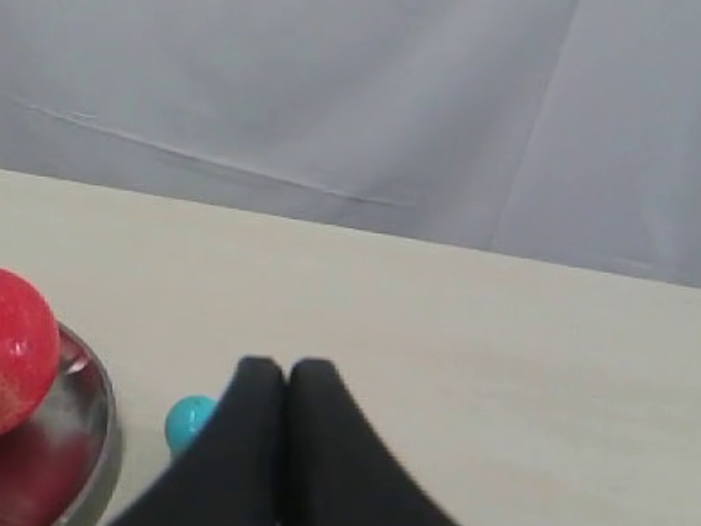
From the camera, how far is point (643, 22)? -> approx. 966 mm
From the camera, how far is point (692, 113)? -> approx. 1001 mm
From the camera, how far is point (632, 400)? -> approx. 552 mm
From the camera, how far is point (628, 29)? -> approx. 971 mm
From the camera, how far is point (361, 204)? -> approx. 1096 mm
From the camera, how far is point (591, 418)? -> approx. 528 mm
